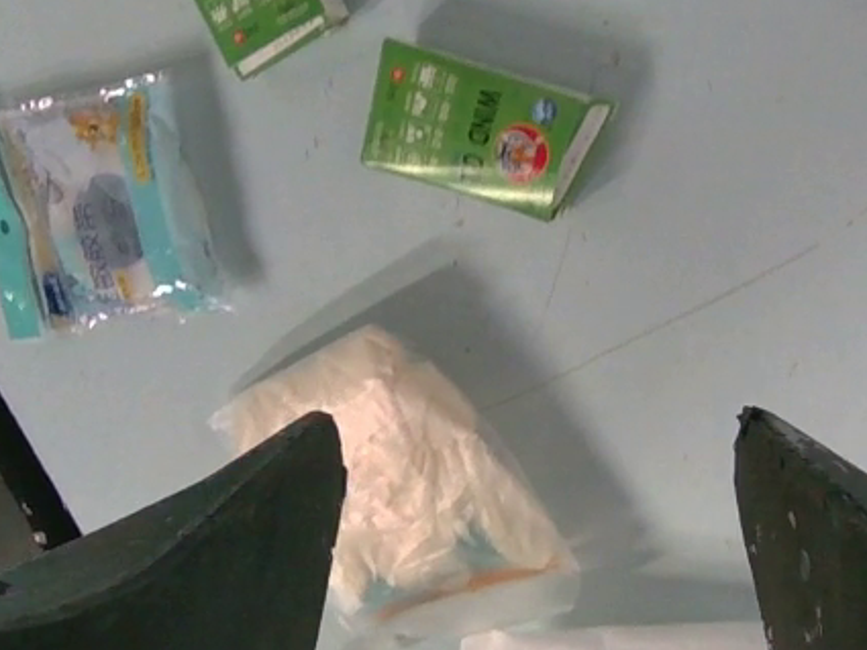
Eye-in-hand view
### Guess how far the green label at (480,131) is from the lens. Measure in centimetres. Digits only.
23.1

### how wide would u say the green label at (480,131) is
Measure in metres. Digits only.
0.033

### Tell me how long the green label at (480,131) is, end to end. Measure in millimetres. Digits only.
60

